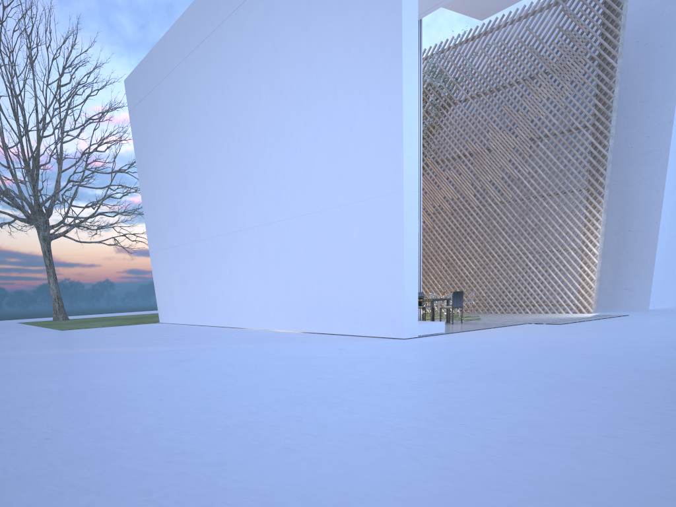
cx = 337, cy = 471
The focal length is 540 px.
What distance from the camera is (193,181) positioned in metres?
8.73

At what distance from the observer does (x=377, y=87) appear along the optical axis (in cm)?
516

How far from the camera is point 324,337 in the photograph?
6390 mm

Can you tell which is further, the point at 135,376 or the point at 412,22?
the point at 412,22

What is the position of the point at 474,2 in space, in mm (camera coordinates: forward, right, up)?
(7069, 1783, 6103)

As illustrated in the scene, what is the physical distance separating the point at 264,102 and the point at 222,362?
420 cm

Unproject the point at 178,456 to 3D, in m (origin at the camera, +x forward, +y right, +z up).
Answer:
(1.96, -0.58, 0.06)

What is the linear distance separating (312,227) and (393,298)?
1.64 metres

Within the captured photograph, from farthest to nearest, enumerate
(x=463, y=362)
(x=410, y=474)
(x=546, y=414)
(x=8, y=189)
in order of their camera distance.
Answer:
(x=8, y=189) > (x=463, y=362) > (x=546, y=414) > (x=410, y=474)

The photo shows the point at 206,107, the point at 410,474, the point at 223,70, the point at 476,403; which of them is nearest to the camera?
the point at 410,474

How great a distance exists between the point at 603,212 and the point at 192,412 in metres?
7.43

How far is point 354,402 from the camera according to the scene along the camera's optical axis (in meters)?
2.72

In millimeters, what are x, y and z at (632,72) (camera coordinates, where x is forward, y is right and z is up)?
(7713, 4185, 5665)

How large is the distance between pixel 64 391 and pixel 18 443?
1375mm

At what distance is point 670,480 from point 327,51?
6.05 m

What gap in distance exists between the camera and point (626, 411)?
2276 mm

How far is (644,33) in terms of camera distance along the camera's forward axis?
24.6ft

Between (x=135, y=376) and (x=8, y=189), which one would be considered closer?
(x=135, y=376)

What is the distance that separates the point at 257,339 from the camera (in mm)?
6484

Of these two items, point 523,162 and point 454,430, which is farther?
point 523,162

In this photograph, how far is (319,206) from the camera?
6.26 metres

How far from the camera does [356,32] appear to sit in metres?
5.21

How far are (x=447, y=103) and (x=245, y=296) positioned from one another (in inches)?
184
